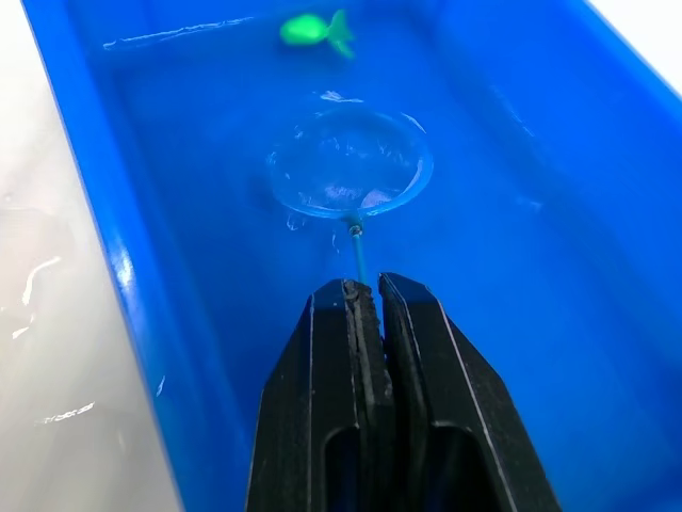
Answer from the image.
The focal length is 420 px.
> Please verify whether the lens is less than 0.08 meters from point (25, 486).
No
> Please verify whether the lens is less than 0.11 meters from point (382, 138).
No
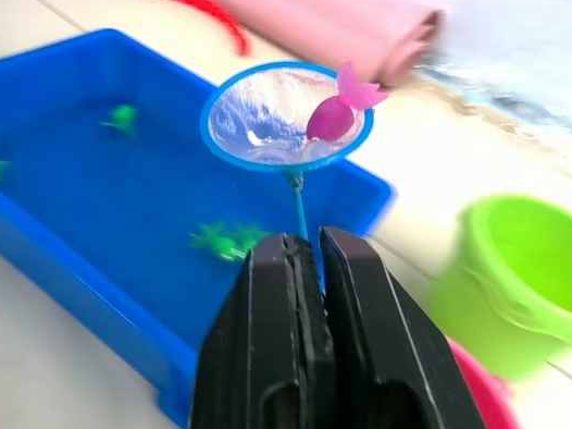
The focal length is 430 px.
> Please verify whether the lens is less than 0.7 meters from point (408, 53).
Yes
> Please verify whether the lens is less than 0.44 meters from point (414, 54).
No
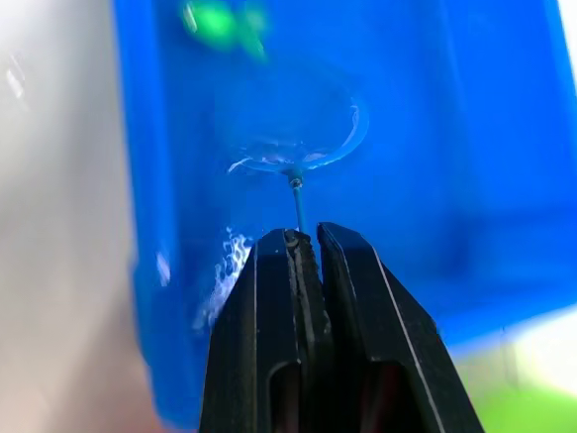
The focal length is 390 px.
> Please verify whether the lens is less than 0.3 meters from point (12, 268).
Yes
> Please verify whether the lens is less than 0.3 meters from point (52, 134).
Yes
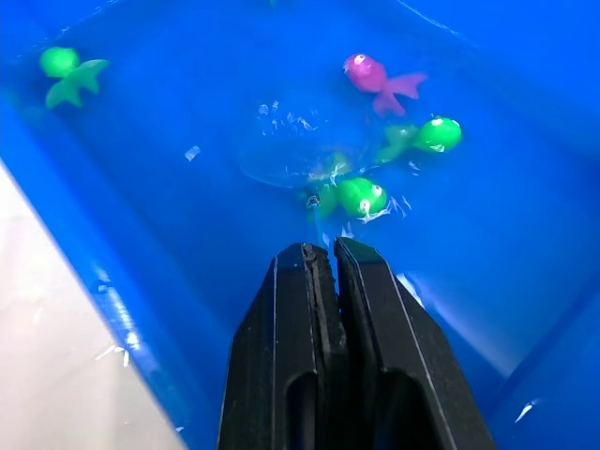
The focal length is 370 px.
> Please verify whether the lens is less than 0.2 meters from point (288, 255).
Yes
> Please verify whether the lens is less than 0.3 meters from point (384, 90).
Yes
